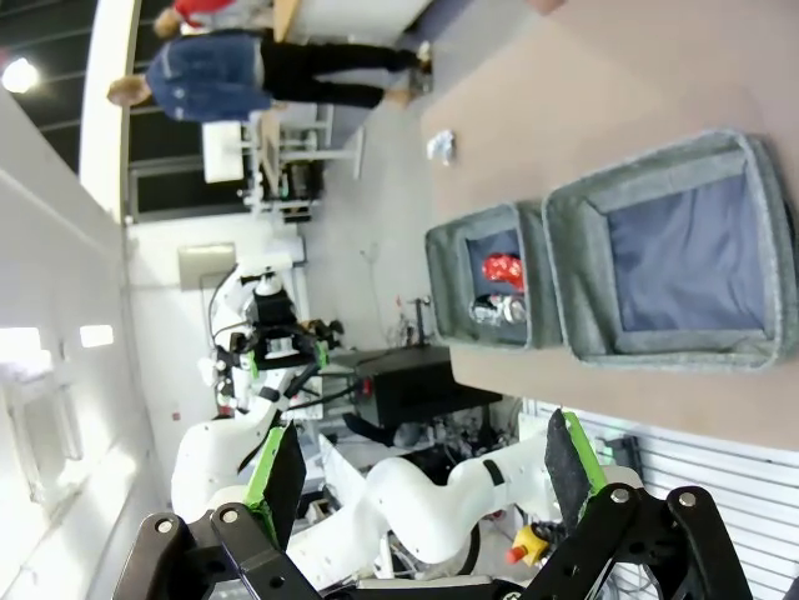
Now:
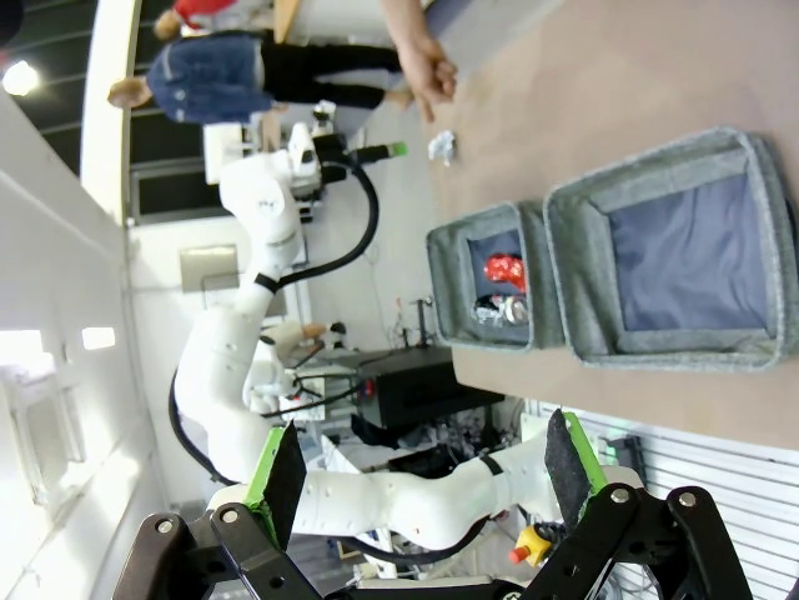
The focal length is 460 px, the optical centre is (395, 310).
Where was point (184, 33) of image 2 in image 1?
[183, 31]
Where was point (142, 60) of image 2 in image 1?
[142, 58]
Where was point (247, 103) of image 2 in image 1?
[247, 101]
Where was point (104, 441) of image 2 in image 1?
[101, 439]
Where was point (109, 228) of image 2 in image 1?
[107, 226]
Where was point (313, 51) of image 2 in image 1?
[313, 50]
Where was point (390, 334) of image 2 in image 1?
[388, 333]
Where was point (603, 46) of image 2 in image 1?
[603, 47]
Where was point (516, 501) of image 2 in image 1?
[513, 501]
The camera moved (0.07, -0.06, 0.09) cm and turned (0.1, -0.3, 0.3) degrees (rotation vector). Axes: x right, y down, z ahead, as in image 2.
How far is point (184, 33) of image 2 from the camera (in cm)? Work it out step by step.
Same point in image 1: (183, 31)
Lens distortion: too large to triangulate
Depth ≈ 347.1 cm
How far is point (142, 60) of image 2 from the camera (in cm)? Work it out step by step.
Same point in image 1: (142, 58)
Lens distortion: too large to triangulate
Depth ≈ 510.1 cm
